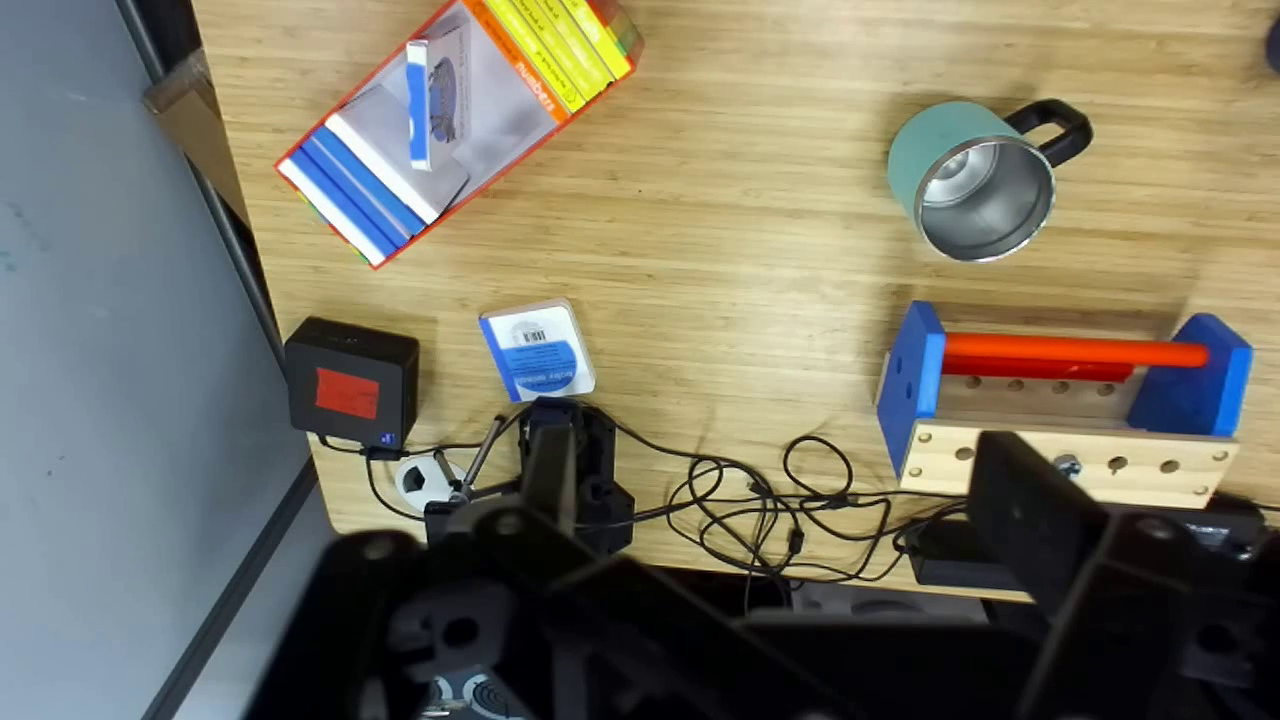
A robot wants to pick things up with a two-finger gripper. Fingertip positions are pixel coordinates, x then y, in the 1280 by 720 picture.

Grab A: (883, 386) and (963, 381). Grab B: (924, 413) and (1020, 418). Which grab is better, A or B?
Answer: A

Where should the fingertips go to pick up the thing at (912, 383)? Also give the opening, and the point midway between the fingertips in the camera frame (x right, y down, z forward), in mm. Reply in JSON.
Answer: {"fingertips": [[878, 431], [967, 432]], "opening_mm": 75, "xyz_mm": [248, 60, 645]}

